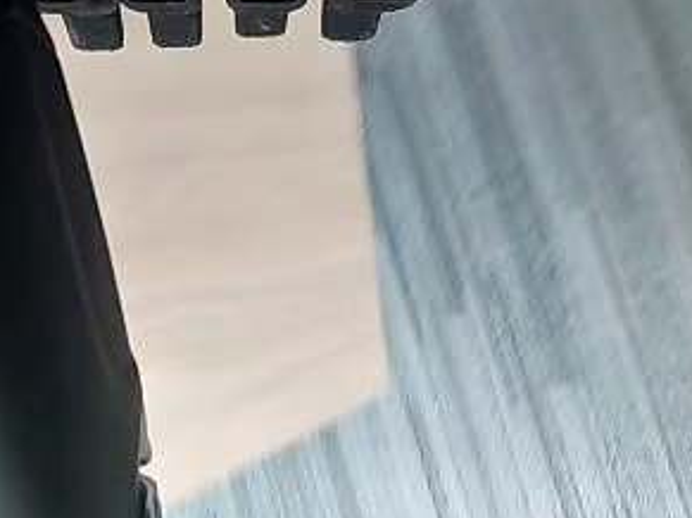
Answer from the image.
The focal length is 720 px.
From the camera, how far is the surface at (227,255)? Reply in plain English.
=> About 53.4 centimeters.
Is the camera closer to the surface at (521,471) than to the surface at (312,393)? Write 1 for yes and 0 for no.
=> 0
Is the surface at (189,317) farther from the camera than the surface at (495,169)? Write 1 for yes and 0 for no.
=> 0
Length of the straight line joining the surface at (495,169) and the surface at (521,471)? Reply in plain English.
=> It's about 29.1 centimeters.
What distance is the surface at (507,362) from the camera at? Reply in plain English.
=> Looks like 72.1 centimeters.
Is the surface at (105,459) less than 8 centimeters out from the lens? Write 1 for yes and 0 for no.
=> 1
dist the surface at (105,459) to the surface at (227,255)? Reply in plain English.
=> Estimated: 47.8 centimeters.
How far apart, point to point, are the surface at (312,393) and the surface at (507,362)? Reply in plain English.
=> I get 20.6 centimeters.
